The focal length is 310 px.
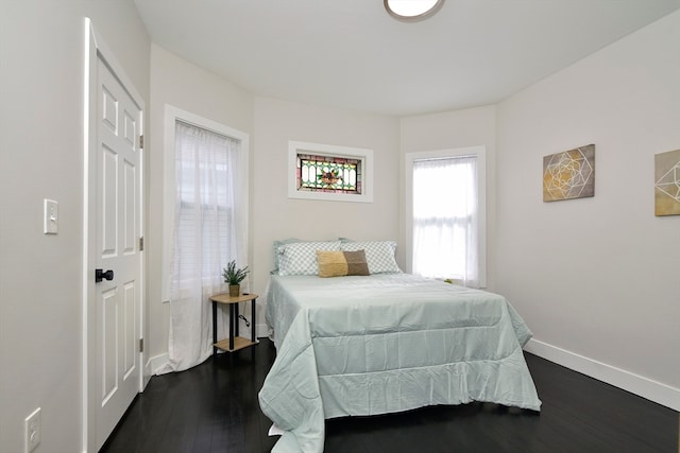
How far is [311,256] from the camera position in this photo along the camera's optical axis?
10.3 feet

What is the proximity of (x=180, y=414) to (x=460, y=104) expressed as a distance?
3.89 meters

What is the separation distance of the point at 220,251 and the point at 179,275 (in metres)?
0.43

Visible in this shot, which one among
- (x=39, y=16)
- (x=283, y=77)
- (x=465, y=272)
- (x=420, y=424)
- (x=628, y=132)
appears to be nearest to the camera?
(x=39, y=16)

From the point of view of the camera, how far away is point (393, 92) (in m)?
3.32

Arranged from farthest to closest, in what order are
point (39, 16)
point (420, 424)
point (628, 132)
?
point (628, 132)
point (420, 424)
point (39, 16)

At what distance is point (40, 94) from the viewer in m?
1.12

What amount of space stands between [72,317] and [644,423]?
10.2 ft

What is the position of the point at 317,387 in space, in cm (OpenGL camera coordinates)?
(-12, -85, -163)

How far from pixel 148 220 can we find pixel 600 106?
12.2 ft

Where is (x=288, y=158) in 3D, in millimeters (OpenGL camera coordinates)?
(-591, 779, -3553)

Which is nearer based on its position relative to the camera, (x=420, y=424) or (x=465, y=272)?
(x=420, y=424)

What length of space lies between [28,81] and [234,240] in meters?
2.13

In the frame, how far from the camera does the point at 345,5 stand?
80.6 inches

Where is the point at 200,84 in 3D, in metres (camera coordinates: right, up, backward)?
(-1.27, 1.29, -2.81)

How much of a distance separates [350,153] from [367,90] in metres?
0.78

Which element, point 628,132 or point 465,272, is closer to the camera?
point 628,132

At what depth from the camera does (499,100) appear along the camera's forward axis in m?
3.47

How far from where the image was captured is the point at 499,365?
197cm

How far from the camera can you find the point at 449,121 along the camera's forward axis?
12.4 feet

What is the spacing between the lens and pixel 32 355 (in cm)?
106

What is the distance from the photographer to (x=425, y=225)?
152 inches
